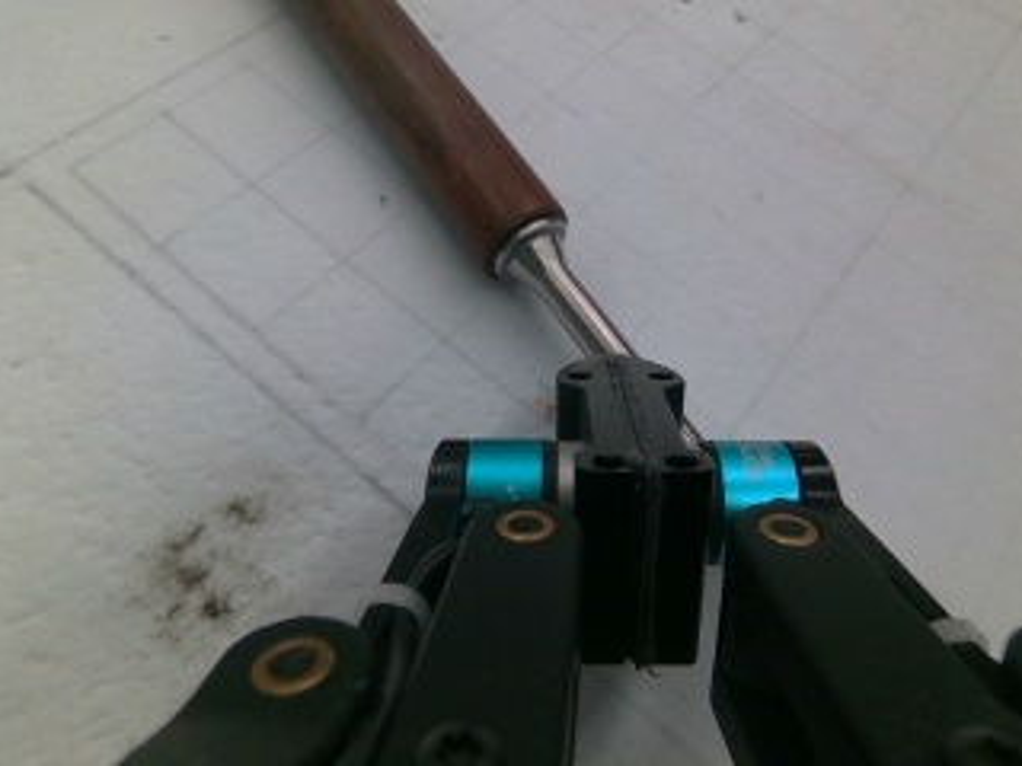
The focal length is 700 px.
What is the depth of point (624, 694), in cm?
9.7
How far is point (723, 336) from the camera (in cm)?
12.7
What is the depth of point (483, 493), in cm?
7.7
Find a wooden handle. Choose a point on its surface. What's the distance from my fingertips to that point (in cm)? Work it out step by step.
Where the fingertips would meet: at (605, 428), depth ≈ 11.4 cm
Wooden handle: at (493, 196), depth ≈ 11.4 cm
Forward = object depth - fingertip depth = 11.4 - 11.4 = 0.0 cm
Right of the fingertips ≈ -1.8 cm
Down from the fingertips ≈ -3.8 cm
Distance = √(forward² + right² + down²) = √(0.0² + (-1.8)² + (-3.8)²) = 4.2 cm
